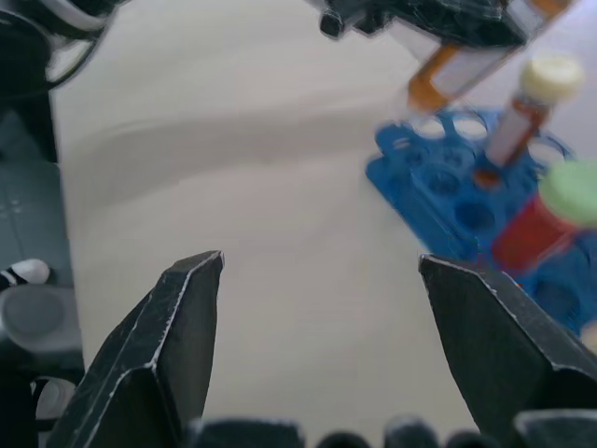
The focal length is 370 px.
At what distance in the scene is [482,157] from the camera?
0.923 feet

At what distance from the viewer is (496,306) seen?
0.227ft

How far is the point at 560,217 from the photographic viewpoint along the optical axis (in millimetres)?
184

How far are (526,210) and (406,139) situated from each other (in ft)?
0.375

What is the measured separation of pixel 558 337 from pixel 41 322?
0.464m

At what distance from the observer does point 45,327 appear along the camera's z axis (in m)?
0.392

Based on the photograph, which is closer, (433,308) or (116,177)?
(433,308)

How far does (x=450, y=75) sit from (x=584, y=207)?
10.4 centimetres

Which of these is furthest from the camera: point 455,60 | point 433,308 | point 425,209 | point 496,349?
point 425,209

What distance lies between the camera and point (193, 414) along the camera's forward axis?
0.070 m

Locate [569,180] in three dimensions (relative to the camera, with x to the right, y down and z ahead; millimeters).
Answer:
(136, -21, 179)

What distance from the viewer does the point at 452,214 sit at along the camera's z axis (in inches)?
10.19

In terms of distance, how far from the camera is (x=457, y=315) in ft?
0.274

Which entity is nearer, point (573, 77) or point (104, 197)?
point (573, 77)

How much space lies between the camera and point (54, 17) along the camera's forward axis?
0.248 m

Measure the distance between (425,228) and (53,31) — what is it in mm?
304

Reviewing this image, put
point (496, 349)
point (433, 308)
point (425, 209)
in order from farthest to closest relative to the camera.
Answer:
point (425, 209) > point (433, 308) > point (496, 349)

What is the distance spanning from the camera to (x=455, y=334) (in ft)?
0.276

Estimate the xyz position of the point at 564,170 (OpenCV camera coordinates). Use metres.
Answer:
(0.136, -0.027, 0.182)

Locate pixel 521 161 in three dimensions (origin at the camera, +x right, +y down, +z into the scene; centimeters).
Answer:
(17.5, -4.7, 27.9)

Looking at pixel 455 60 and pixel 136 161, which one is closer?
pixel 455 60
